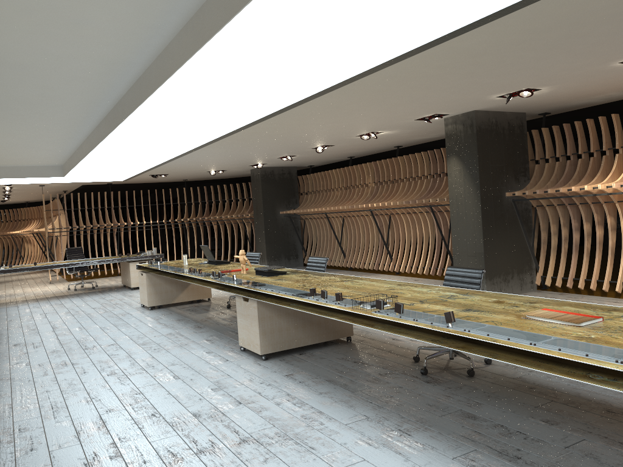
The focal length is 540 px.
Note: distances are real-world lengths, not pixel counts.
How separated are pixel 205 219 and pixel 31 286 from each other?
5064mm

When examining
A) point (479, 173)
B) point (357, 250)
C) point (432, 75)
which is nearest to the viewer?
point (432, 75)

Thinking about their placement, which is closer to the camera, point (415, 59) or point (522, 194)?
point (415, 59)

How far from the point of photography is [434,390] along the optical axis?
13.8ft

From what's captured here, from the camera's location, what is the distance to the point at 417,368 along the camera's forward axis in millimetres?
4816

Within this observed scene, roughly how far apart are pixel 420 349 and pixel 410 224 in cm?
641

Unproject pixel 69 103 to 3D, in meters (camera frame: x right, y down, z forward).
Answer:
(-2.52, -1.26, 5.61)

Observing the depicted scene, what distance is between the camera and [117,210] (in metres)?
31.5

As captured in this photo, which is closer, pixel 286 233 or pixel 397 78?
pixel 397 78

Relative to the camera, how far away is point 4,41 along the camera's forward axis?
12.1 feet

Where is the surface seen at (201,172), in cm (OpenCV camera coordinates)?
(-300, -142, 1473)

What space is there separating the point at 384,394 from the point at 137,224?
13.1 meters

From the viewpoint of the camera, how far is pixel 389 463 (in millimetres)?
3061

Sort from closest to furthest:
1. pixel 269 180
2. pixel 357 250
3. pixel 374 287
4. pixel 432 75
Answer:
pixel 374 287 → pixel 432 75 → pixel 357 250 → pixel 269 180

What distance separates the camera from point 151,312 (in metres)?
8.87

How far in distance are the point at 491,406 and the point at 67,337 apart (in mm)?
5757

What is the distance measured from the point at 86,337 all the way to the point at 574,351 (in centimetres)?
643

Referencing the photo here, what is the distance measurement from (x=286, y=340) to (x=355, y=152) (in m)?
7.64

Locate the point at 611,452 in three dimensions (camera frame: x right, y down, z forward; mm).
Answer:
(1672, 1270, 3005)

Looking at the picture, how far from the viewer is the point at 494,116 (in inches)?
316

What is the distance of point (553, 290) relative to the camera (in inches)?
328

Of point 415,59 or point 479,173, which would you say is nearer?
point 415,59

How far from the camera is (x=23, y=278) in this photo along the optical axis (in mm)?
17353
